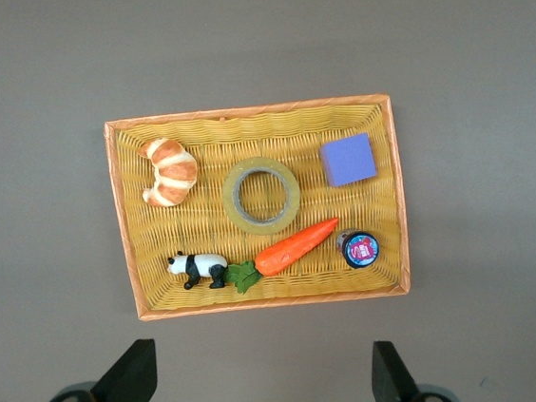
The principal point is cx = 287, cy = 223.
Q: Report the 3D vector pointing from the gripper's fingertips to the croissant. Axes: x right, y down, z forward. Units: metres.
A: (-0.146, -0.142, 0.351)
Q: Using a camera-centered coordinate system with x right, y down, z forward, where is the tape, in metres?
A: (-0.051, 0.002, 0.528)
